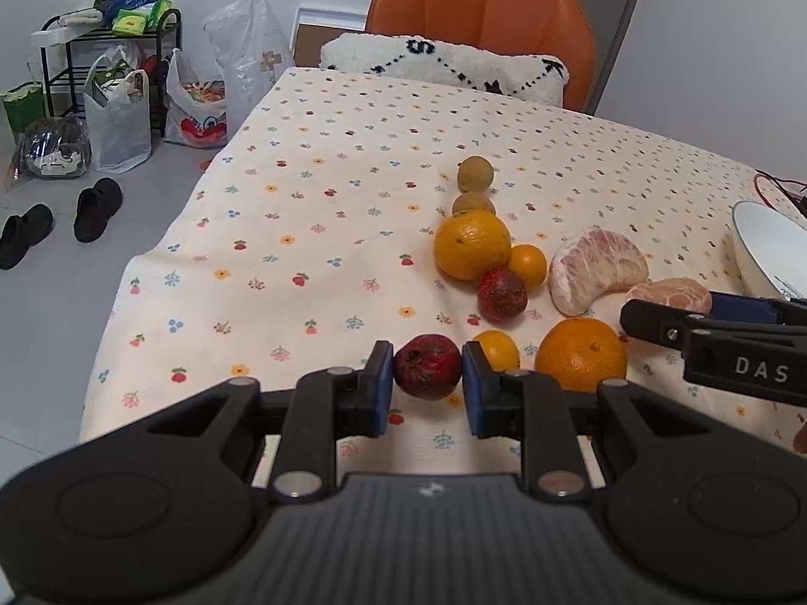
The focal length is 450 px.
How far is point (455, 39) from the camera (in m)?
0.840
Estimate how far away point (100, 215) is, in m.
1.126
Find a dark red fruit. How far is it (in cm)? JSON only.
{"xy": [427, 366], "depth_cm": 14.2}
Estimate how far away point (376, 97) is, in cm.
41.6
